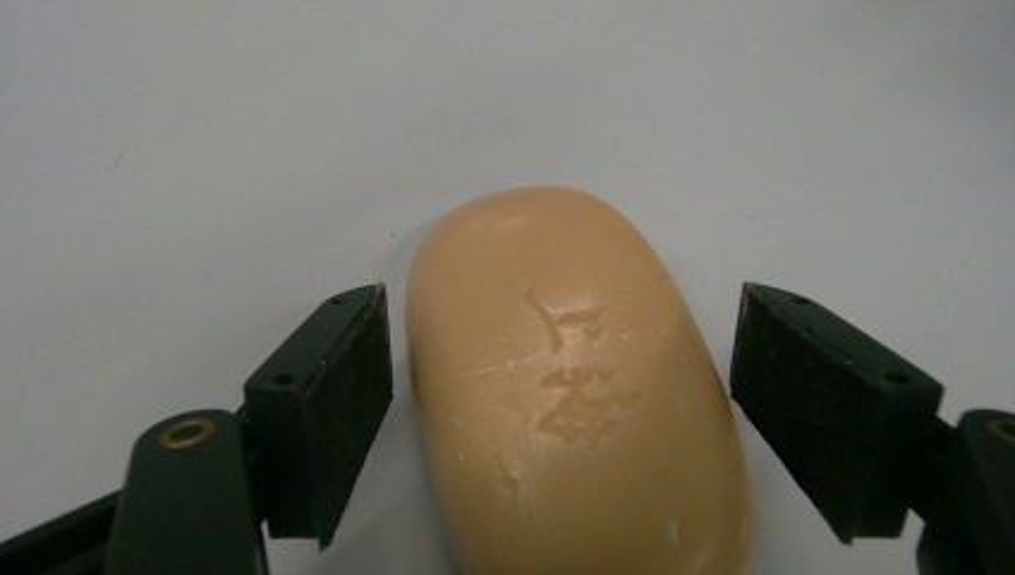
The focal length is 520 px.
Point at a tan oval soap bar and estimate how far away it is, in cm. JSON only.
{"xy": [582, 444], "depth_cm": 8.8}
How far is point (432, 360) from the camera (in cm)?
9.9
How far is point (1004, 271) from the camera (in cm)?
13.3
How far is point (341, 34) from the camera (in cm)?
16.7
